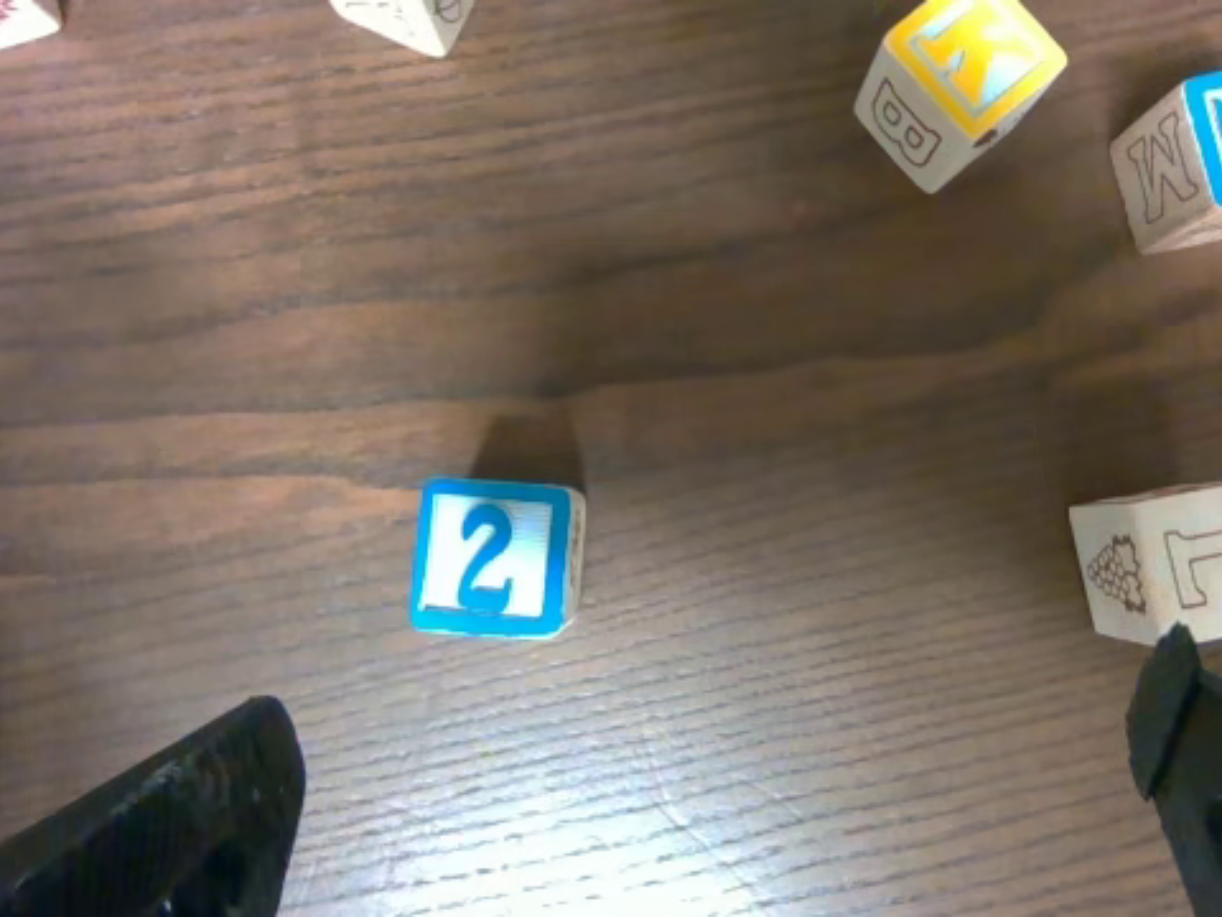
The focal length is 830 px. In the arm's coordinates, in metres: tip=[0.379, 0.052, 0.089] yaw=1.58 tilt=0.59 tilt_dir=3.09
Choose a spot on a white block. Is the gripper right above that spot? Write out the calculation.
White block: at (1179, 548)
Where the gripper would land: (683, 672)
Error right in the image: about 0.101 m
Error up in the image: about 0.028 m
Image right, in the arm's axes = (cos(yaw), sin(yaw)) = (cos(1.58), sin(1.58)) = (-0.009, 1.000)
Image up, in the arm's axes = (-sin(yaw), cos(yaw)) = (-1.000, -0.009)
Move = error right * image right + error up * image up = 0.101 * (-0.009, 1.000) + 0.028 * (-1.000, -0.009) = (-0.029, 0.101) m
New position = tip + move = (0.379, 0.052) + (-0.029, 0.101) = (0.350, 0.153) m
Distance to move = sqrt((-0.029)^2 + 0.101^2) = 0.105 m
Lined up (within 0.02 m)? 0.105 >= 0.02, so no
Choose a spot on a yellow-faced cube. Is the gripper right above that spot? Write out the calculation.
Yellow-faced cube: at (971, 59)
Where the gripper would land: (683, 672)
Error right in the image: about 0.060 m
Error up in the image: about 0.132 m
Image right, in the arm's axes = (cos(yaw), sin(yaw)) = (cos(1.58), sin(1.58)) = (-0.009, 1.000)
Image up, in the arm's axes = (-sin(yaw), cos(yaw)) = (-1.000, -0.009)
Move = error right * image right + error up * image up = 0.060 * (-0.009, 1.000) + 0.132 * (-1.000, -0.009) = (-0.133, 0.059) m
New position = tip + move = (0.379, 0.052) + (-0.133, 0.059) = (0.246, 0.111) m
Distance to move = sqrt((-0.133)^2 + 0.059^2) = 0.145 m
Lined up (within 0.02 m)? 0.145 >= 0.02, so no
